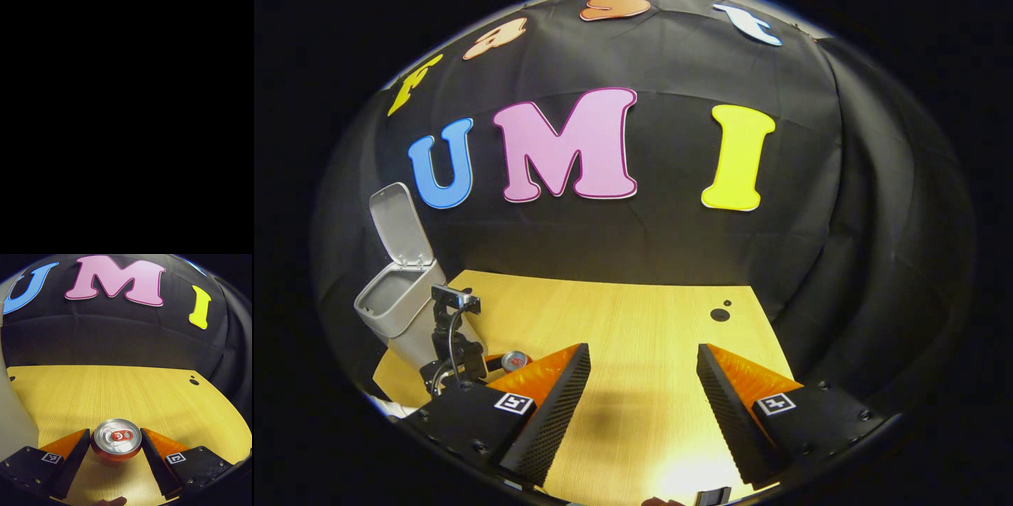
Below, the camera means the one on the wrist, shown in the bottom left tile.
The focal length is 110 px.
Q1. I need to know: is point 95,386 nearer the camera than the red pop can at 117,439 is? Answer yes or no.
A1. No

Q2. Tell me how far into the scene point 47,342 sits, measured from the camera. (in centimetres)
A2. 34.9 cm

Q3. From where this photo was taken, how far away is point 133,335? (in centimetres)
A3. 40.9 cm

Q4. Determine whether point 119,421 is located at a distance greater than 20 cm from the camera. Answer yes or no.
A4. No

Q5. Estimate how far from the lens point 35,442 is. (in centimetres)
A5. 13.1 cm

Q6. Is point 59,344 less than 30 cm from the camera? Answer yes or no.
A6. No

